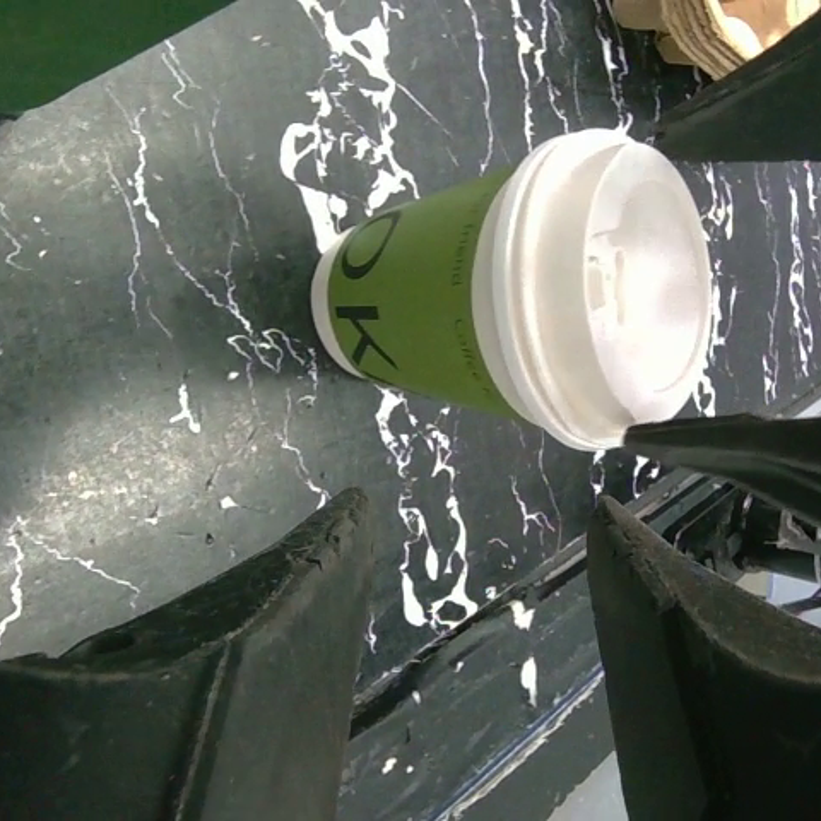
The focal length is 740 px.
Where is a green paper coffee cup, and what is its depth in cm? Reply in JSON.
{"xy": [515, 295], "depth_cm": 17.7}
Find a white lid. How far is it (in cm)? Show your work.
Location: (606, 295)
Edges: (573, 134), (629, 425)
Size in pixels = sqrt((629 - 573)**2 + (425 - 134)**2) = 296 px
Real size ~ 7.5 cm
Depth = focal length * real size / size in pixels = 740 * 7.5 / 296 = 18.8 cm
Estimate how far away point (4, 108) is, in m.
0.187
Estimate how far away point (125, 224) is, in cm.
21.9
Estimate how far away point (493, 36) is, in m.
0.319
